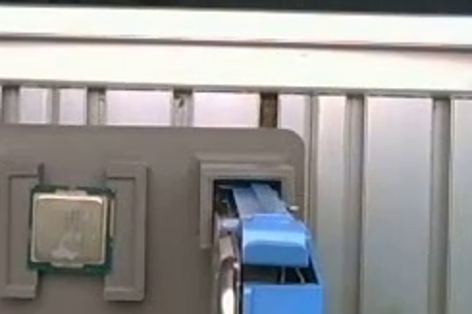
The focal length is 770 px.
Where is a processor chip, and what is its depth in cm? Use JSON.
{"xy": [72, 218], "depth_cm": 33.0}
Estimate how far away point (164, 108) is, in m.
0.350
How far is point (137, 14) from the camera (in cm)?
35.2
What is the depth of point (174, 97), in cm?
35.2
